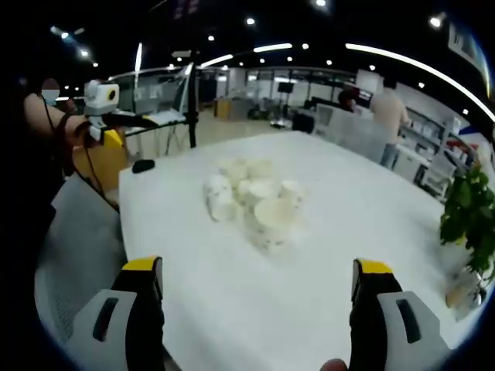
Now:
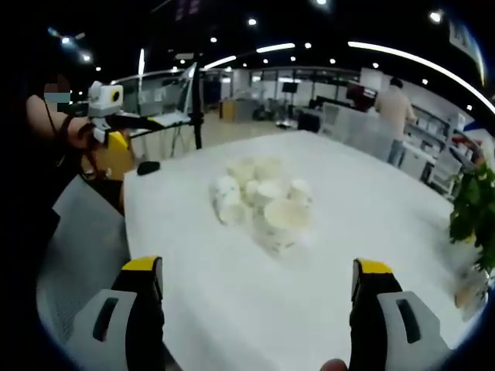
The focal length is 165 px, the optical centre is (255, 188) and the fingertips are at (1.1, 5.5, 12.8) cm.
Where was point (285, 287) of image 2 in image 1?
[276, 283]
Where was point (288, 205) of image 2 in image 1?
[279, 205]
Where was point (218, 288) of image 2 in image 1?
[211, 285]
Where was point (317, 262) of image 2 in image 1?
[307, 260]
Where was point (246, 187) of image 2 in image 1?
[238, 186]
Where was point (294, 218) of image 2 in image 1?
[284, 217]
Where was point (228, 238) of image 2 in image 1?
[221, 236]
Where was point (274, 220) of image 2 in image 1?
[264, 219]
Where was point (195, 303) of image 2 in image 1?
[189, 300]
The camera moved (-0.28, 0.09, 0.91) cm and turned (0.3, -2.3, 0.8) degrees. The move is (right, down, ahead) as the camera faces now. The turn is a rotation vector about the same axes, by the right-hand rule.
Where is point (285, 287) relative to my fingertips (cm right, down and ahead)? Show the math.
Same point in image 1: (276, 283)
Lens distortion: too large to triangulate
Estimated depth ≈ 22.6 cm
Right of the camera ≈ 4.8 cm
Down from the camera ≈ 15.8 cm
Offset = (right, down, depth) - fingertips = (4.8, 15.8, 22.6) - (1.1, 5.5, 12.8) = (3.7, 10.3, 9.8) cm
Between the fingers? no
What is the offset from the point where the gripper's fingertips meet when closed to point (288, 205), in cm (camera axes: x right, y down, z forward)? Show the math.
Same point in image 1: (279, 205)
Lens distortion: small
With the camera's turn undone = (279, 205) rotated by (-0.3, 2.3, -0.8) degrees = (286, 206)
Shift in x = 286 - 288 = -2 px, too small to triangulate
Estimated depth ≈ 27.0 cm
Right of the camera ≈ 5.6 cm
Down from the camera ≈ 3.0 cm
Offset = (right, down, depth) - fingertips = (5.6, 3.0, 27.0) - (1.1, 5.5, 12.8) = (4.5, -2.5, 14.2) cm
Between the fingers? no
